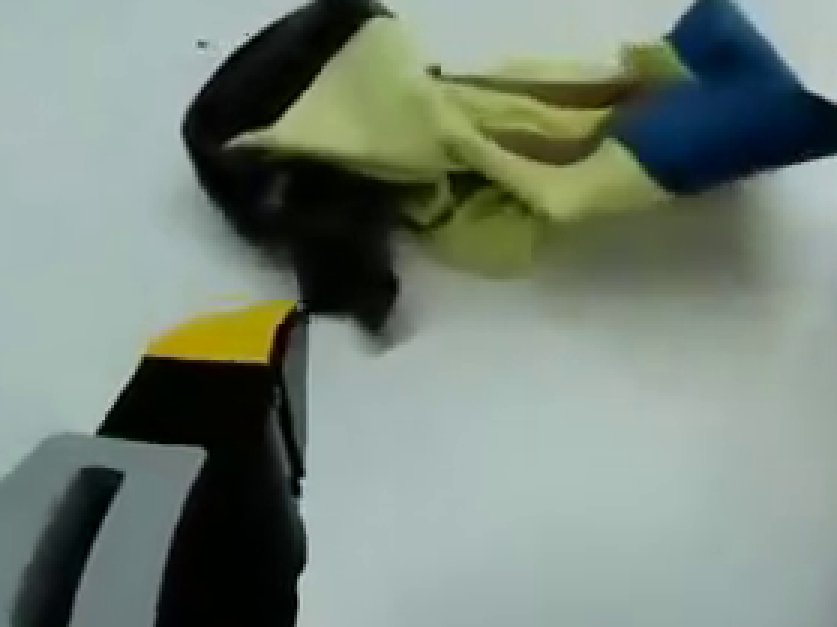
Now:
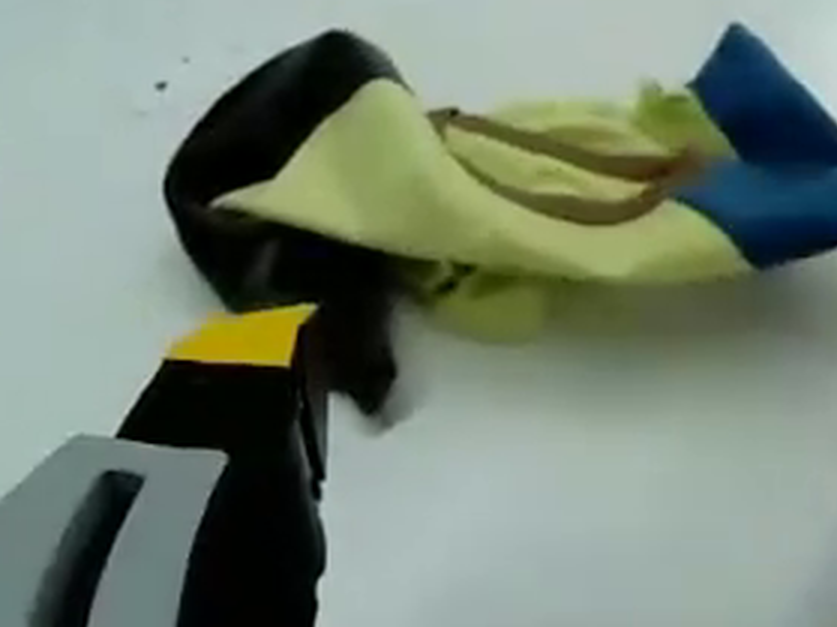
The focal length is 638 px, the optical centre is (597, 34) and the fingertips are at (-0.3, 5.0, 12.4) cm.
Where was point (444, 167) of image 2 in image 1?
[438, 101]
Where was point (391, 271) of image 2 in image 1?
[390, 202]
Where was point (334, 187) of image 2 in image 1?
[339, 122]
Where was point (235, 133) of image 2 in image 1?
[249, 78]
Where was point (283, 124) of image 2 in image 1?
[293, 68]
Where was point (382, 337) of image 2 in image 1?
[386, 261]
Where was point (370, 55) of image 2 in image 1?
[370, 4]
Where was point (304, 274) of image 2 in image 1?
[311, 203]
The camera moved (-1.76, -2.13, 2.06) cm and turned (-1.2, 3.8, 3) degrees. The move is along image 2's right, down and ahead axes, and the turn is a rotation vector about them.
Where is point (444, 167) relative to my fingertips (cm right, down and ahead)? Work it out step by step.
In image 1: (438, 101)
Lens distortion: small
With the camera's turn undone = (438, 101) rotated by (1.2, -3.8, -3) degrees = (396, 98)
Disparity in y = 98 - 167 = -69 px
Pixels from centre = 98 - 34 = 64 px
Depth = (focal length * move down - pixels from centre * move ahead) / disparity = (638 * (-2.13) - 64 * 2.06) / (-69) = (-1358.94 - 131.84) / (-69) = -1490.78 / (-69) = 21.6 cm
Right of the camera ≈ -5.4 cm
Down from the camera ≈ 4.7 cm
Offset = (right, down, depth) - fingertips = (-5.4, 4.7, 21.6) - (-0.3, 5.0, 12.4) = (-5.1, -0.3, 9.2) cm
Between the fingers? no
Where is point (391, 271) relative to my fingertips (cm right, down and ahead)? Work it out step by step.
In image 1: (390, 202)
Lens distortion: too large to triangulate
Depth by eye ≈ 25.0 cm
Right of the camera ≈ -8.8 cm
Down from the camera ≈ 10.1 cm
Offset = (right, down, depth) - fingertips = (-8.8, 10.1, 25.0) - (-0.3, 5.0, 12.4) = (-8.5, 5.1, 12.6) cm
Between the fingers? no
